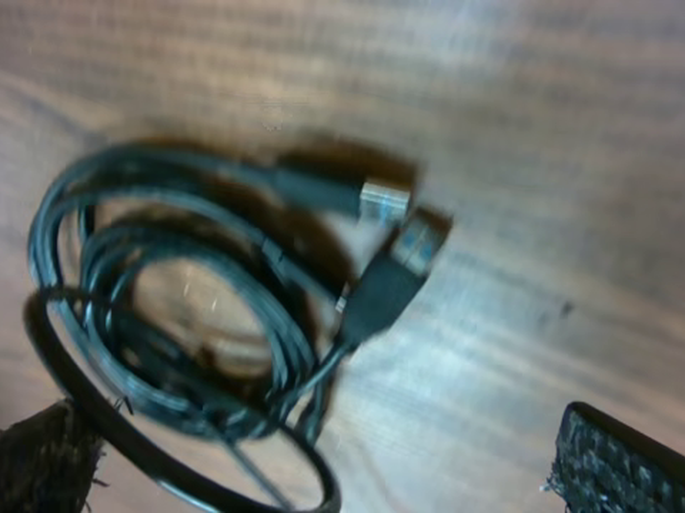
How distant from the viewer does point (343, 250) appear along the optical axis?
14.8 cm

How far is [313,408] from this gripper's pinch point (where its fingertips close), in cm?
8.7

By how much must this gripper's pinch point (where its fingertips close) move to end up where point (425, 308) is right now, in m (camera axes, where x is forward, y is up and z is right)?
(0.053, 0.018, 0.028)

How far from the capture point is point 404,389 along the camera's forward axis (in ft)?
0.554

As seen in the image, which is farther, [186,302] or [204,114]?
[186,302]

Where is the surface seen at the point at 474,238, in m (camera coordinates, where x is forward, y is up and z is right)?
(0.131, 0.005, 0.037)

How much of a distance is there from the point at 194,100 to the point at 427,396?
0.127 meters

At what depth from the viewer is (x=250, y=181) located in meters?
0.145

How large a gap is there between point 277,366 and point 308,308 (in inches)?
0.98

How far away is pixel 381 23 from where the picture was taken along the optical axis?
0.112 meters

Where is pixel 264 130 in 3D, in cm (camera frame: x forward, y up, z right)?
(13.6, 3.7, -2.3)

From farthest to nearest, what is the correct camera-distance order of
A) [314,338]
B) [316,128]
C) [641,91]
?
[314,338]
[316,128]
[641,91]

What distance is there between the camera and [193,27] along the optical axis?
0.128 m

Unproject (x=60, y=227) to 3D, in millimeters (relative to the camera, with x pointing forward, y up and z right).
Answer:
(189, 12, -117)

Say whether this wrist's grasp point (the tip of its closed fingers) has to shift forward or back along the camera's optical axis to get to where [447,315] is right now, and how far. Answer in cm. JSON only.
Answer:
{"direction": "forward", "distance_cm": 5.2}

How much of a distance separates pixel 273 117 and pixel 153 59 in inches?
1.64

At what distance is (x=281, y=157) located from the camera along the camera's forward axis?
13.9 cm

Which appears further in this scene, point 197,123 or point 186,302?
point 186,302

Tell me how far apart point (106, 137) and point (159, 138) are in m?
0.023

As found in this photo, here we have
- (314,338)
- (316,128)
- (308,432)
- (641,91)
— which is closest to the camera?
(641,91)

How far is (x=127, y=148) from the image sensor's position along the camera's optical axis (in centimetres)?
15.6

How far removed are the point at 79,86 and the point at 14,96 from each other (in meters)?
0.032

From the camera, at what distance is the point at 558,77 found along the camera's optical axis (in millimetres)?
105

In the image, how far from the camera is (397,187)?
0.424 ft

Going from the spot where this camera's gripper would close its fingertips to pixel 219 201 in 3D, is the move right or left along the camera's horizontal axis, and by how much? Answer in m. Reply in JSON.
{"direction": "left", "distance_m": 0.038}

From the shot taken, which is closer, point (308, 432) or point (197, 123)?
point (197, 123)

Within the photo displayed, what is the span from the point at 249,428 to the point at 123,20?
0.151 meters
